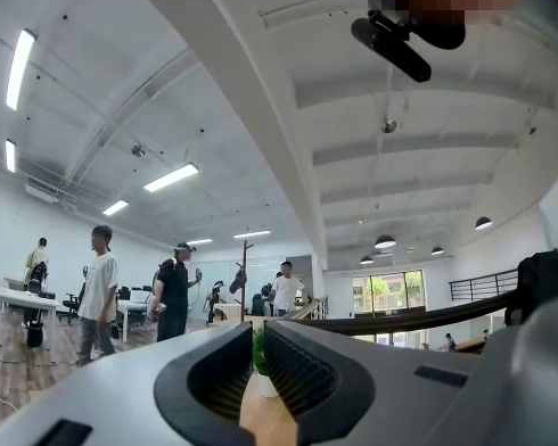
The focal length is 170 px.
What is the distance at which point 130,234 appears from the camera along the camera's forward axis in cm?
417.2

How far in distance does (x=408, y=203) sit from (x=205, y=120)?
562.5cm

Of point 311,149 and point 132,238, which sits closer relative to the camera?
point 311,149

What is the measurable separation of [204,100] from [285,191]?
5.729 ft

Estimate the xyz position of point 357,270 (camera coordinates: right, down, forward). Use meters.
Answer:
(3.014, 1.754, 6.216)

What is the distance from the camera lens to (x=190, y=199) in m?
4.222

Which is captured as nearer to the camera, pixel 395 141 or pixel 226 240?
pixel 395 141

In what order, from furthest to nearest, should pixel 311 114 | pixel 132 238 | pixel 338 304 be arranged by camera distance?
pixel 338 304
pixel 132 238
pixel 311 114

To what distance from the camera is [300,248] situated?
5.579 metres

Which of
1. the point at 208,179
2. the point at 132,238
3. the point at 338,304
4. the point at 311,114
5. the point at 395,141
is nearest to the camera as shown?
the point at 311,114

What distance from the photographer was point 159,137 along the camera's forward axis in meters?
2.332

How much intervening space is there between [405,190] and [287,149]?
4.276 meters

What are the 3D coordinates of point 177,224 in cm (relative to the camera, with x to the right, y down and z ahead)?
(-359.6, 0.5, 546.5)

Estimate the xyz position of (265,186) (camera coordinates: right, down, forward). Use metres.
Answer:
(-0.299, -0.873, 4.006)

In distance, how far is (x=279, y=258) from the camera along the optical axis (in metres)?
5.563

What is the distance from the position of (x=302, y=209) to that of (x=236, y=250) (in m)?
4.168

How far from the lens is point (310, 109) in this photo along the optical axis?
238.5 centimetres

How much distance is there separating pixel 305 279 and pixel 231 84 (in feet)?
17.046

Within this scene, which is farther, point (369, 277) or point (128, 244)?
point (369, 277)

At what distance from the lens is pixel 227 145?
2.789m

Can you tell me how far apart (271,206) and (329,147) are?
90.89 inches

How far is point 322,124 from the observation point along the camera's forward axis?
267.7 centimetres

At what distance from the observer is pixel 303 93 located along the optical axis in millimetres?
2113
